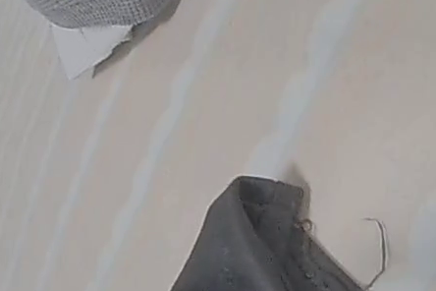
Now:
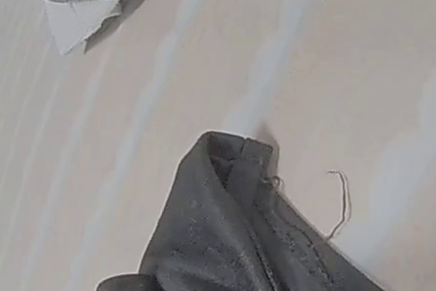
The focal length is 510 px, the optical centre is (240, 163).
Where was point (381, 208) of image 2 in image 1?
[423, 260]
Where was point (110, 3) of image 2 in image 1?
[122, 29]
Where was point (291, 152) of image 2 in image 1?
[323, 196]
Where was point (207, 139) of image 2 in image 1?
[239, 184]
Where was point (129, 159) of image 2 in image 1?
[145, 192]
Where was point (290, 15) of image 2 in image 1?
[319, 52]
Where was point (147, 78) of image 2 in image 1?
[164, 108]
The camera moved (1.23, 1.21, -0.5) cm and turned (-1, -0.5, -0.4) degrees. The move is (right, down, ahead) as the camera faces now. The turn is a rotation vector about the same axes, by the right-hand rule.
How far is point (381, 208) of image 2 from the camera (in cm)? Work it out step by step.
In image 1: (423, 260)
Lens distortion: too large to triangulate
Depth by eye ≈ 14.2 cm
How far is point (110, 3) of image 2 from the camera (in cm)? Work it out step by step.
In image 1: (122, 29)
Lens distortion: too large to triangulate
Depth by eye ≈ 28.9 cm
